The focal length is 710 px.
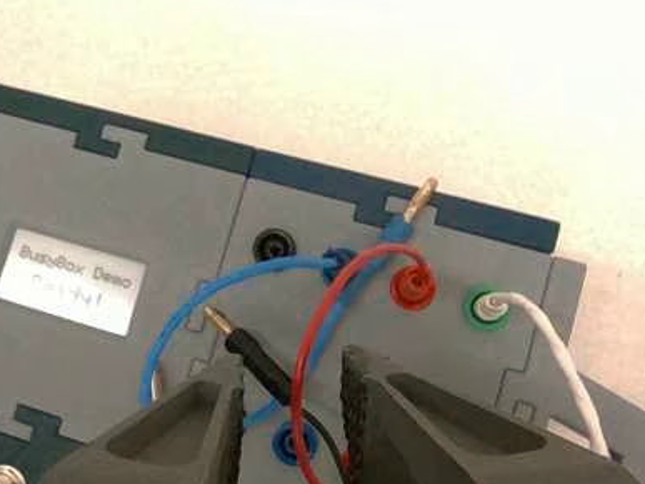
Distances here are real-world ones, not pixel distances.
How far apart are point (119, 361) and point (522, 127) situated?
0.653 feet

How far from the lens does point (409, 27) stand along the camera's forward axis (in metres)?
0.326

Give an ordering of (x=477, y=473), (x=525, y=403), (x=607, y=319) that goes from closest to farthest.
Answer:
(x=477, y=473)
(x=525, y=403)
(x=607, y=319)

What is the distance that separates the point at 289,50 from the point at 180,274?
5.57 inches

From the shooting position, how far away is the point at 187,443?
0.091 metres

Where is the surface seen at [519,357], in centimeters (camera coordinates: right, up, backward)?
(5.8, -3.5, -22.0)

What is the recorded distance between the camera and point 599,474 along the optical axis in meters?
0.084

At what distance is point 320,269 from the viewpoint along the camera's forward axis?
0.722ft

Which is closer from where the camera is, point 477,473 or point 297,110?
point 477,473

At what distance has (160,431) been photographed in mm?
95

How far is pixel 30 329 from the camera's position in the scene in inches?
9.08

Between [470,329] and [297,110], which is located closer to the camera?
[470,329]

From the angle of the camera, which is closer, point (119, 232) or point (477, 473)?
point (477, 473)

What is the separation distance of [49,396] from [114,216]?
0.064 meters

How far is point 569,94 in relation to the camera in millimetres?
320

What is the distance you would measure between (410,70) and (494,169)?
57 millimetres

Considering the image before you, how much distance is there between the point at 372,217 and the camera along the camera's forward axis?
0.229 metres

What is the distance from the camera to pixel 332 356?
0.221 metres

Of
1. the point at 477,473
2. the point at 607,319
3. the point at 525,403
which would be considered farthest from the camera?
the point at 607,319

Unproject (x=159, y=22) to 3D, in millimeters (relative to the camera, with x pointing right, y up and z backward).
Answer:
(-78, 104, -332)

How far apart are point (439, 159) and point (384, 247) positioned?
112 mm

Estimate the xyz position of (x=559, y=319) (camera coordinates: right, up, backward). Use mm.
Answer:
(70, -24, -222)

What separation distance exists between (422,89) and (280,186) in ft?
0.387
